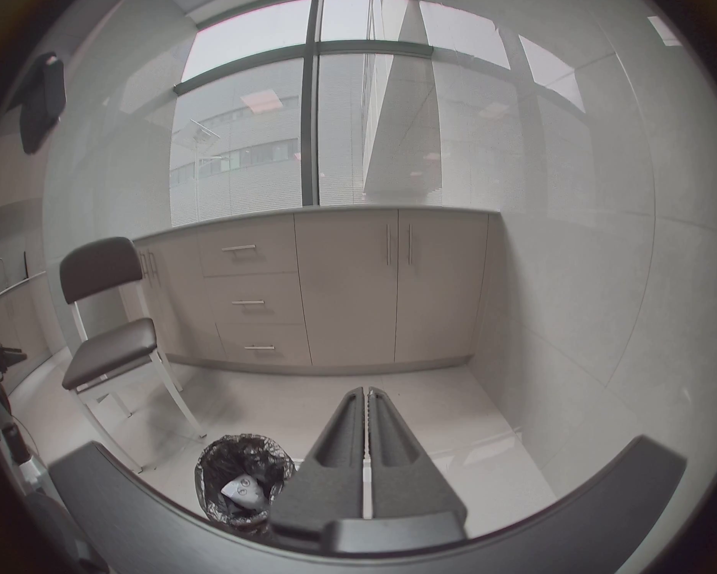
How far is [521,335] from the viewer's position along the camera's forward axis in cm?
57.9

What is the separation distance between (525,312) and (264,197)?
1.48 metres

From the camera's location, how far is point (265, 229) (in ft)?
2.26

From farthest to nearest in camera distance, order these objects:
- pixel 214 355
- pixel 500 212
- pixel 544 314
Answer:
pixel 214 355 → pixel 500 212 → pixel 544 314

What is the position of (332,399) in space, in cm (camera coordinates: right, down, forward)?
(-11.6, 50.0, 81.5)

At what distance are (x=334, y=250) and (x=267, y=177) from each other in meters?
0.85

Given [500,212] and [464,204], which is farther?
[464,204]

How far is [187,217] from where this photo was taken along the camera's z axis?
1.17 m

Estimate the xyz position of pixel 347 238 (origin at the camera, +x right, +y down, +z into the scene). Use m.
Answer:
(-0.040, -0.175, 0.710)

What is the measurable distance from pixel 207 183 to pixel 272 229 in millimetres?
1003

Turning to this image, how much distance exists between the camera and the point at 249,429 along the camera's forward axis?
24.79 inches

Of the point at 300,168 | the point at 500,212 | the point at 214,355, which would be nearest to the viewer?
the point at 500,212

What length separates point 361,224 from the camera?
2.283ft

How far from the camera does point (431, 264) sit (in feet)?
2.43

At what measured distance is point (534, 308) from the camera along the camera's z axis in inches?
20.59

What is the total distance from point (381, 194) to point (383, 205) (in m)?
0.54

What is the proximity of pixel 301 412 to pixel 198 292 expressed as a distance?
27.64 inches

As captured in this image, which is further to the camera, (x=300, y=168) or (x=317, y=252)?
(x=300, y=168)

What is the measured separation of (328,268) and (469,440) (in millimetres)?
834

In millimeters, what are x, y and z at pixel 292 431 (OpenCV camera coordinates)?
(-258, 556, 644)

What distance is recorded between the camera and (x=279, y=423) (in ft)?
2.21

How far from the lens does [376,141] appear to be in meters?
1.03

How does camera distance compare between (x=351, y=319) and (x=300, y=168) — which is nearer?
(x=351, y=319)
